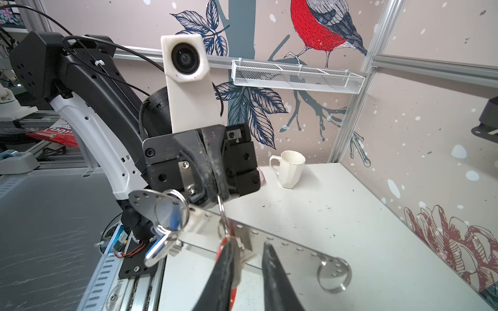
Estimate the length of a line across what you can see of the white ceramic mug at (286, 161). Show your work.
Physical span ≈ 11.7 cm
Opposite edges: (279, 182), (291, 150)
Apparent span = √((291 − 279)² + (182 − 150)²) = 34 px
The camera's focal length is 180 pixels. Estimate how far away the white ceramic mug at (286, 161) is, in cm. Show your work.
Distance from the camera = focal length × physical span ÷ apparent span = 180 × 11.7 ÷ 34 = 61.9 cm
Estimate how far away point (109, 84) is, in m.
0.26
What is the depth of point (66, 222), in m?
0.45
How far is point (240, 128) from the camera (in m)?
0.18
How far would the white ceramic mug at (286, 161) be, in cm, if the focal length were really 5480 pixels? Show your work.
Distance from the camera = focal length × physical span ÷ apparent span = 5480 × 11.7 ÷ 34 = 1885.8 cm
